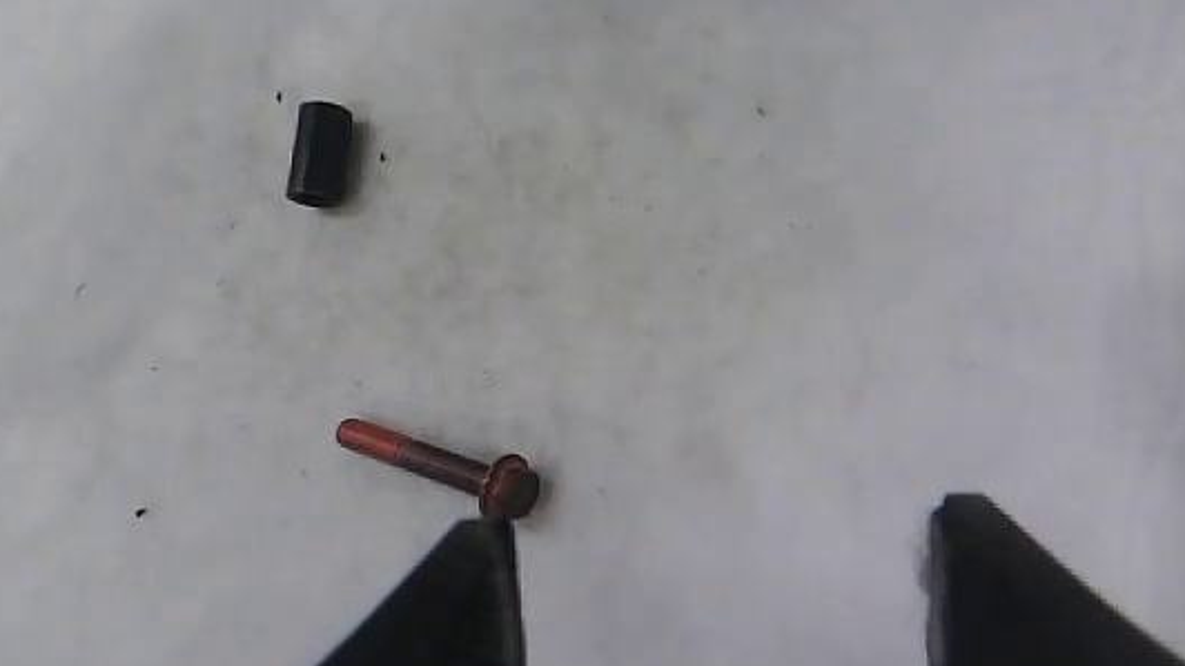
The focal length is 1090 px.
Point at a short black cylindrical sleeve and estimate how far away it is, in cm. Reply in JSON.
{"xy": [321, 152], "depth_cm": 38.0}
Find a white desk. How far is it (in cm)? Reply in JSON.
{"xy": [1099, 101], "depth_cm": 31.4}
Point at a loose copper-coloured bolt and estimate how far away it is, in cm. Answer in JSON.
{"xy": [435, 464], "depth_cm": 33.7}
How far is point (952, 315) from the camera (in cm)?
31.0
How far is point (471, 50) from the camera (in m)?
0.392
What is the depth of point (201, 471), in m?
0.378
